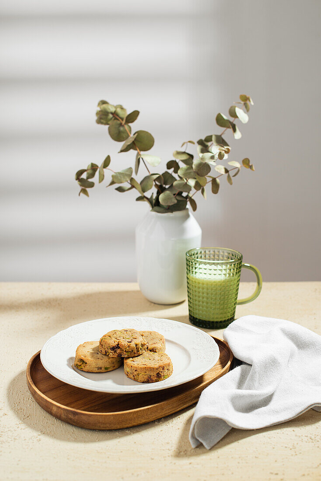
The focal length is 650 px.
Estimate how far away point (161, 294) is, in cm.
113.8
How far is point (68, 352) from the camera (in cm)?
86.5
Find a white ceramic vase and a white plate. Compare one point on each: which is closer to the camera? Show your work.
White ceramic vase: at (165, 254), depth ≈ 110.7 cm
White plate: at (178, 349), depth ≈ 89.1 cm
Depths: 89.1 < 110.7
Answer: white plate
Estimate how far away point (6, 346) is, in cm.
96.6
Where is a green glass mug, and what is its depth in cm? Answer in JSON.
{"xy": [215, 285], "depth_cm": 102.1}
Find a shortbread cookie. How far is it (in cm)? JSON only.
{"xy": [123, 343], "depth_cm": 82.0}
